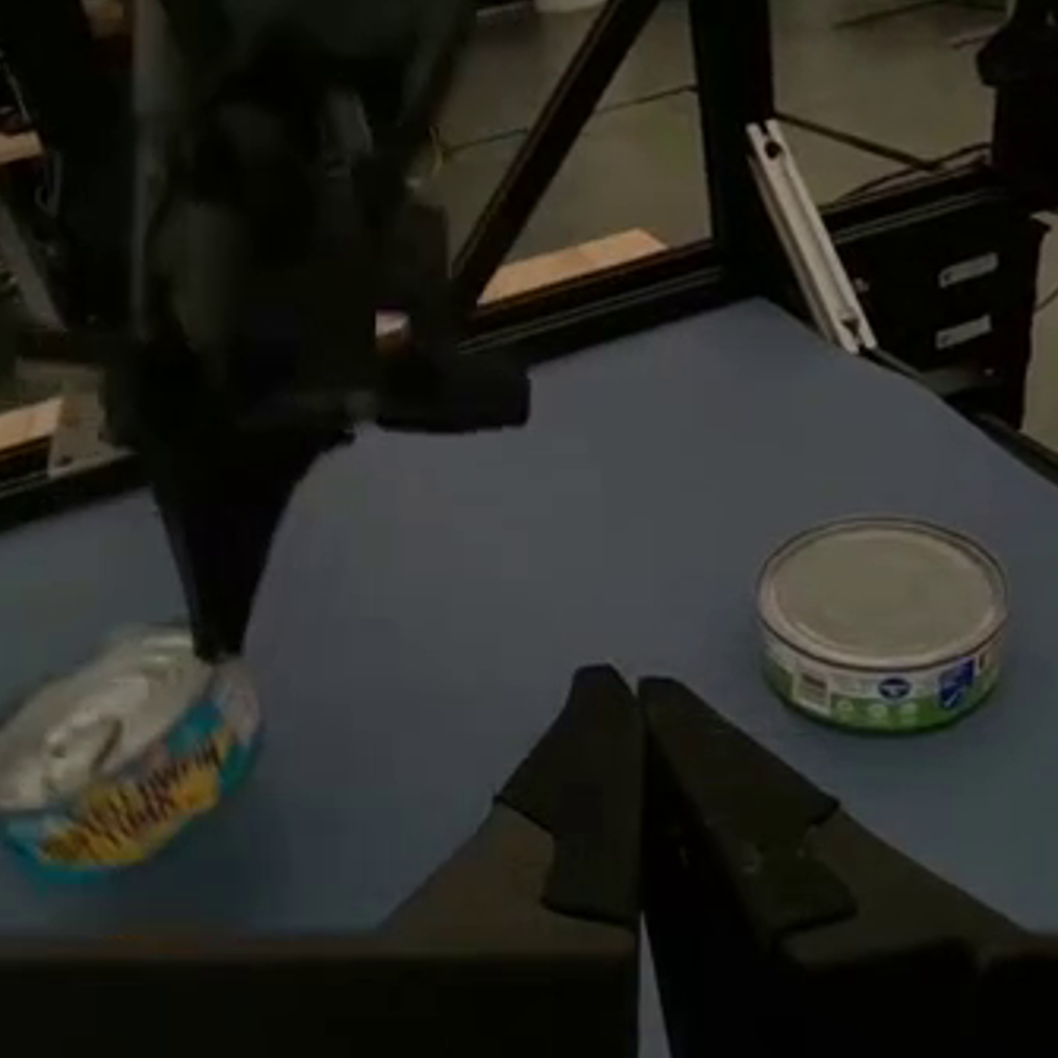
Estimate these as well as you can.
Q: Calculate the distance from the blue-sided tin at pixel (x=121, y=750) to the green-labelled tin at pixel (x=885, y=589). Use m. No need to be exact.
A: approx 0.25 m
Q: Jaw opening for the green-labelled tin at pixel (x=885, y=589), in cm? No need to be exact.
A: It measures about 8 cm.
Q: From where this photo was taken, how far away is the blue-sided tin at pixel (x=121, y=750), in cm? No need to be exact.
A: It's roughly 29 cm from the lens.
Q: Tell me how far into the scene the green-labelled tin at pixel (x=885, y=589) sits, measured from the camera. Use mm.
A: 356 mm or so.
